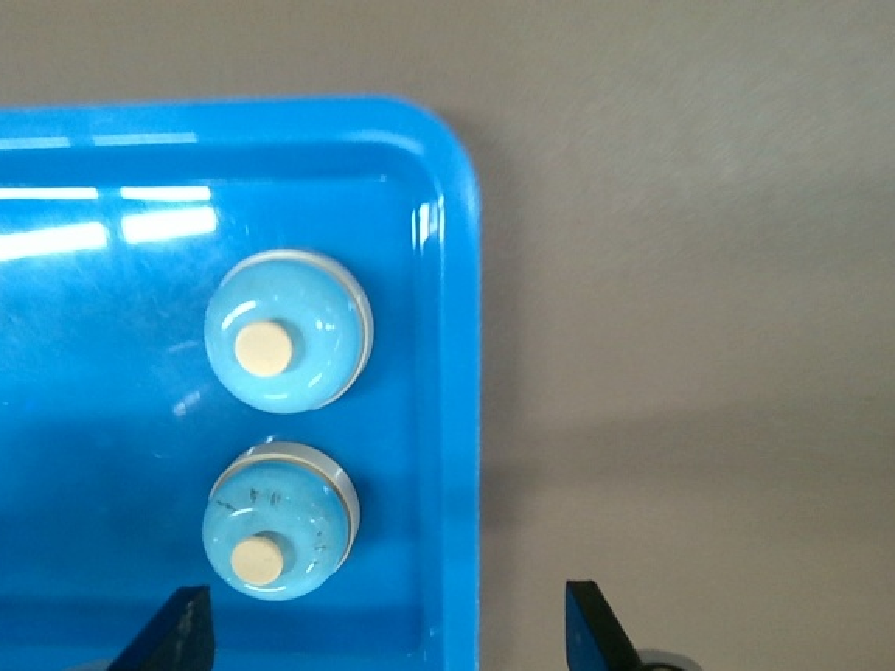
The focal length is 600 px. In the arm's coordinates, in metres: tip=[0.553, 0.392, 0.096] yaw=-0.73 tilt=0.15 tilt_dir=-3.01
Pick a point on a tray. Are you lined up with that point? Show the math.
Tray: at (87, 229)
Spot straight below the gripper: (421, 468)
Gap right in the picture ≈ -0.135 m
Gap up in the picture ≈ 0.100 m
Picture right, in the arm's axes = (cos(yaw), sin(yaw)) = (cos(-0.73), sin(-0.73)) = (0.745, -0.667)
Picture up, in the arm's axes = (-sin(yaw), cos(yaw)) = (0.667, 0.745)
Move = gap right * picture right + gap up * picture up = -0.135 * (0.745, -0.667) + 0.100 * (0.667, 0.745) = (-0.034, 0.165) m
Goal = tip + move = (0.553, 0.392) + (-0.034, 0.165) = (0.519, 0.557) m
Length of the move = sqrt((-0.034)^2 + 0.165^2) = 0.168 m
Lined up (within 0.02 m)? 0.168 >= 0.02, so no
